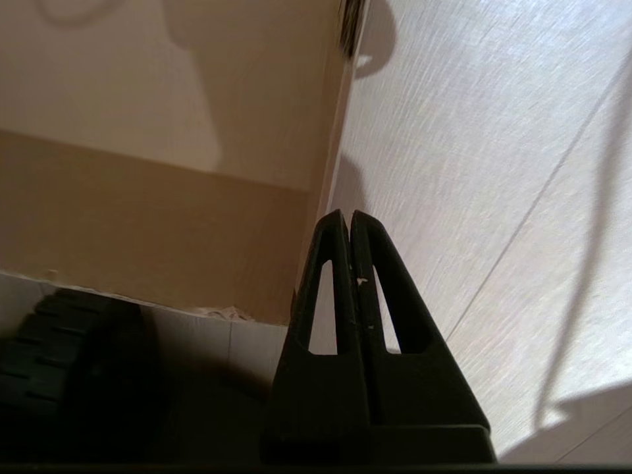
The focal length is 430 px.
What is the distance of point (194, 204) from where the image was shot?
0.883 ft

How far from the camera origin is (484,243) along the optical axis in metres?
0.31

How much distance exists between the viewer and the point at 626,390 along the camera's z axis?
1.300 ft

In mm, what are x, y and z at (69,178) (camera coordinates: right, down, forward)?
(-158, -37, 269)

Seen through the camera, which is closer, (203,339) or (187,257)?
(187,257)

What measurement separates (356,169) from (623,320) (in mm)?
255

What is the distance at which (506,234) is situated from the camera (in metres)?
0.30

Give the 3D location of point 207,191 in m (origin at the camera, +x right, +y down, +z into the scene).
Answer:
(-0.072, -0.030, 0.280)

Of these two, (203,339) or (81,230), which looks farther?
(203,339)

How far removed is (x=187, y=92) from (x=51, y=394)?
0.770 feet

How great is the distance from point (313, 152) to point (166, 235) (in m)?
0.11

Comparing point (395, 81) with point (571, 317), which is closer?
point (395, 81)

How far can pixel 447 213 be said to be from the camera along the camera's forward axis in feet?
0.98

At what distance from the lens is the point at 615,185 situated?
0.27 m

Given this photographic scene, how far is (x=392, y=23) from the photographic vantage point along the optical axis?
230 mm

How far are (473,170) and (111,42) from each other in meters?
0.24

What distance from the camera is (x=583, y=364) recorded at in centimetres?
38.0

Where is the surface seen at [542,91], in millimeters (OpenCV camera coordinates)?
(129, -83, 241)

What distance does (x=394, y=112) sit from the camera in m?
0.26

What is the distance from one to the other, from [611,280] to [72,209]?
378 millimetres

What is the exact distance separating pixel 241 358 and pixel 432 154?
289mm
